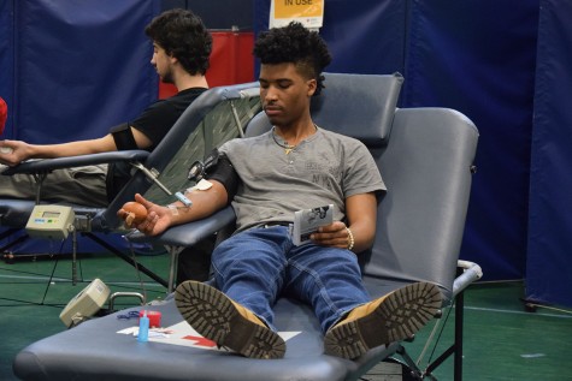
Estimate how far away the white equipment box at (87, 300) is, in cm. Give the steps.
Edge pixels: (63, 323), (107, 285)
Actual span ≈ 17.2 cm
Span in pixels = √((107 - 63)² + (323 - 285)²) = 58 px
Focal length ≈ 1070 px
Depth = focal length × actual span / span in pixels = 1070 × 17.2 / 58 = 317.3 cm
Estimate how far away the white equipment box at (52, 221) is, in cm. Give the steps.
Edge pixels: (27, 222), (74, 221)
Actual span ≈ 16.4 cm
Span in pixels = √((74 - 27)² + (222 - 221)²) = 47 px
Depth = focal length × actual span / span in pixels = 1070 × 16.4 / 47 = 373.4 cm
